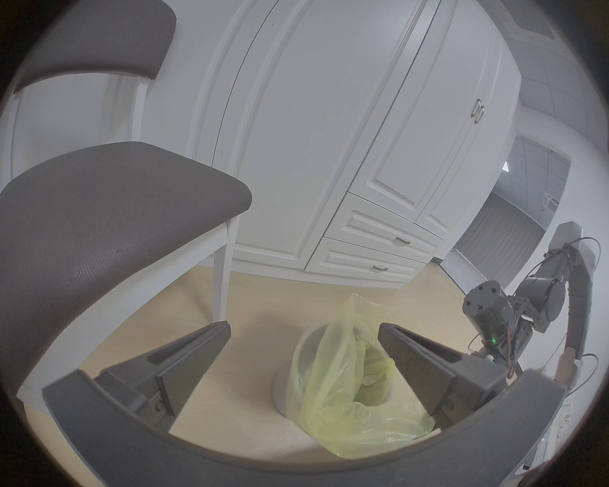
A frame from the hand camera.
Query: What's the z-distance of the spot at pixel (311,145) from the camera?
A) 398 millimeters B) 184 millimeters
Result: A
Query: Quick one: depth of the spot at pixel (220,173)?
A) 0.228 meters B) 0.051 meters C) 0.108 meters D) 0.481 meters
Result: A
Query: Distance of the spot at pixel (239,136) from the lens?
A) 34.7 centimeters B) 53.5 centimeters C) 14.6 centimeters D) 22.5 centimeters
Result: A
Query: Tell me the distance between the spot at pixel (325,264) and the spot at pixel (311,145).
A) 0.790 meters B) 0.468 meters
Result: B
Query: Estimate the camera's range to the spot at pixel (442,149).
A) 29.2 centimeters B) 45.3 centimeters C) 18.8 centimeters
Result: B
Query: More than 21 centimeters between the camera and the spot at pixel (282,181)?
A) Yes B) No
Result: A
